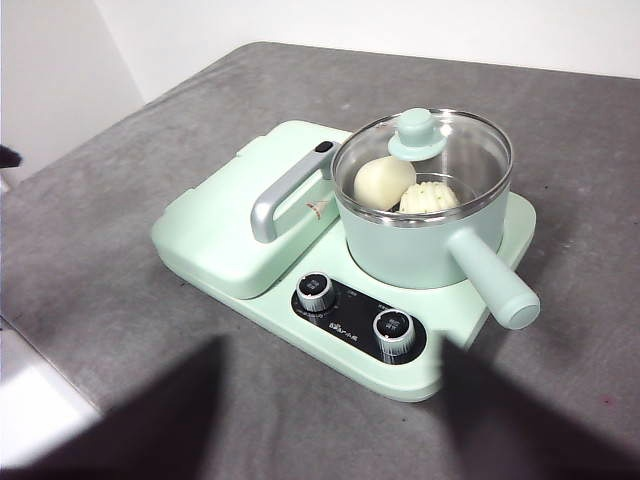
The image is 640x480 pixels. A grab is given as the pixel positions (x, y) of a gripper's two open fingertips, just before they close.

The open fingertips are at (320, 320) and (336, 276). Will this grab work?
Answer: No

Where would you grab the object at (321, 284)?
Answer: [[311, 266], [326, 329]]

